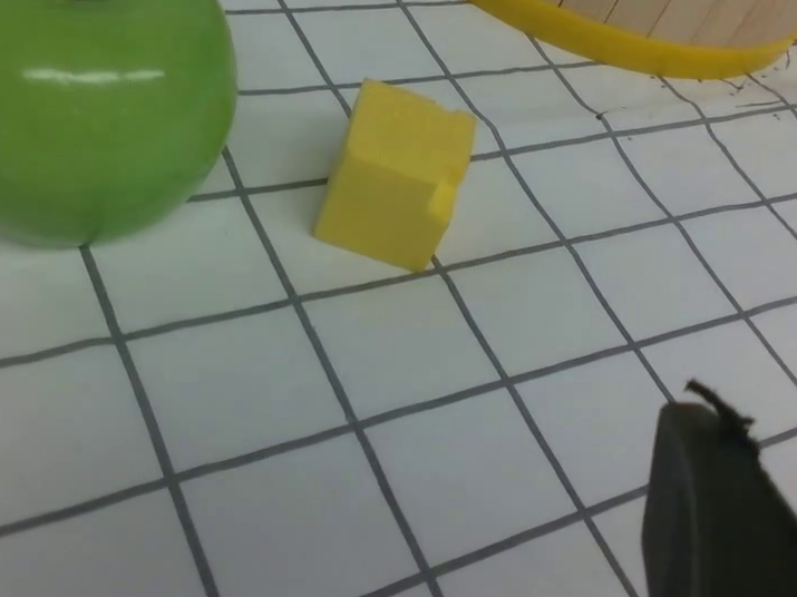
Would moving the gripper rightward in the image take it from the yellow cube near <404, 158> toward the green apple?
no

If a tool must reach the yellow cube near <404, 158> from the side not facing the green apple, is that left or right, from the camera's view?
right

